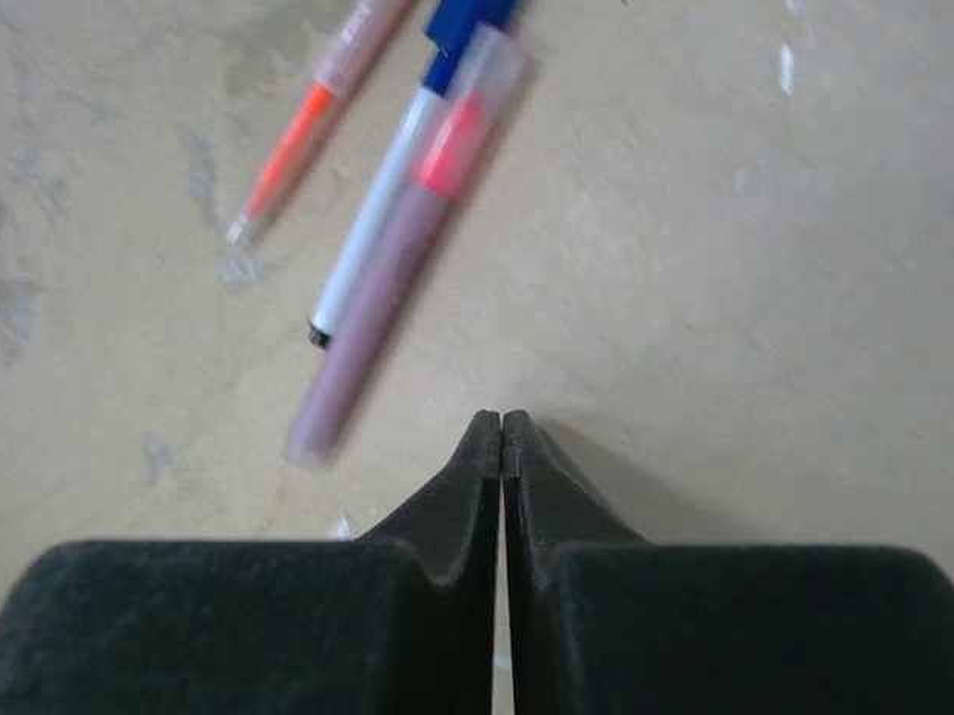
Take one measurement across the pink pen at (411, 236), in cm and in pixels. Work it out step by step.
Physical span ≈ 12.2 cm
Opposite edges: (305, 462), (506, 36)
Apparent span = sqrt((506 - 305)^2 + (462 - 36)^2) = 471 px
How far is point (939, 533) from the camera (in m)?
0.11
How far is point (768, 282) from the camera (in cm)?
12.9
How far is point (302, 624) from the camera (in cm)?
3.2
